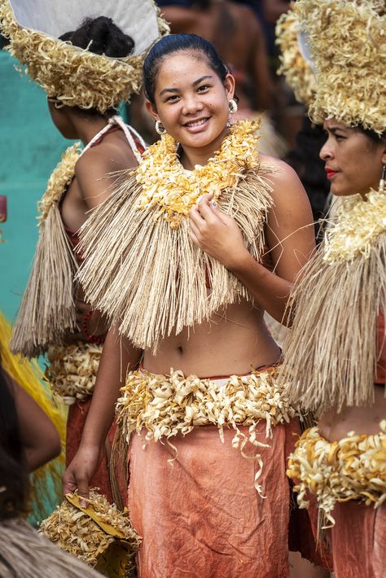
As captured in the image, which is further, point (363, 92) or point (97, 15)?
point (97, 15)

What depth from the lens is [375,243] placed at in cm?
517

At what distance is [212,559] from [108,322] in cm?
136

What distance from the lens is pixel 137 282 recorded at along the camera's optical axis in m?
6.11

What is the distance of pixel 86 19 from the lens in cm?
824

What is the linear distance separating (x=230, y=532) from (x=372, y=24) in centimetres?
157

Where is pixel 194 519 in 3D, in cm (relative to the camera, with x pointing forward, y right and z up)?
(600, 0, -69)

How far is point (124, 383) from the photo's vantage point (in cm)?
673

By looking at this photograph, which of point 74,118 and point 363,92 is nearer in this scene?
point 363,92

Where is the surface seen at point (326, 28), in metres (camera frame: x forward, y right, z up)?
(5.68, 0.38, 0.73)

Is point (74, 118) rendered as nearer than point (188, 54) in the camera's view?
No

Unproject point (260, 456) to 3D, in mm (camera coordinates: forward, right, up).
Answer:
(5906, 196, -489)

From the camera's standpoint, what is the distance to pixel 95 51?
7.96 metres

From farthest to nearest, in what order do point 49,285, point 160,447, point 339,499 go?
point 49,285 → point 160,447 → point 339,499

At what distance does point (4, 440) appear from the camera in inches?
174

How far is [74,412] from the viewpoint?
7992 mm

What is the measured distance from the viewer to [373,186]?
5.61 metres

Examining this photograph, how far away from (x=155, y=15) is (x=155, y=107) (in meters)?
2.18

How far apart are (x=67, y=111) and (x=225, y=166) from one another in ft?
7.10

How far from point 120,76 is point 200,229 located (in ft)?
7.47

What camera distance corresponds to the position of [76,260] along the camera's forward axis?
7.84 metres

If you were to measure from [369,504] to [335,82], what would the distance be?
1240mm

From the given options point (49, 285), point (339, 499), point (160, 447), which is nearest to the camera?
point (339, 499)
